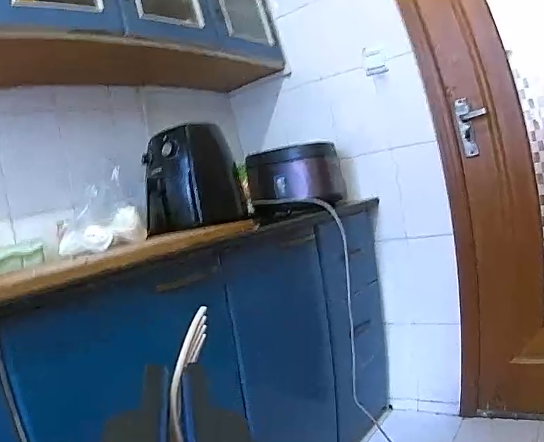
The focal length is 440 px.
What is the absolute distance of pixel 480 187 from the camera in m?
1.254

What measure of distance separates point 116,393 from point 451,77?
1.271 meters

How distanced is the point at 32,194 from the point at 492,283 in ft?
4.602

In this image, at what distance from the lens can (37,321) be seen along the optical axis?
53.6 cm

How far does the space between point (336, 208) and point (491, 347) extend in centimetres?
70.9

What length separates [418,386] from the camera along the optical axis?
1.446 m

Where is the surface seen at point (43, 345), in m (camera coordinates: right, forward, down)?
(-0.323, 0.537, 0.178)

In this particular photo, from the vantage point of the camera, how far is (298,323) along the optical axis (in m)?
1.049

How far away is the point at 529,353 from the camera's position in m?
1.201

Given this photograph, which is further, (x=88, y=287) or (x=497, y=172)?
(x=497, y=172)

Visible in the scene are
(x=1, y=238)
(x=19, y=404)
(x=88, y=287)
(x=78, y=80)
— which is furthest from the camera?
(x=78, y=80)

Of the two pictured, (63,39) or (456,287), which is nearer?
(63,39)

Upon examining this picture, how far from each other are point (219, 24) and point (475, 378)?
143.2 centimetres

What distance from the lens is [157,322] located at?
0.712m

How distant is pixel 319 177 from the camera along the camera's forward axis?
4.363ft

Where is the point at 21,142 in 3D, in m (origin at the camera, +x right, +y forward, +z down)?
(-0.666, 1.023, -0.231)

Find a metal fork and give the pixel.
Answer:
(188,342)

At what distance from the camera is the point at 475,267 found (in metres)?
1.288
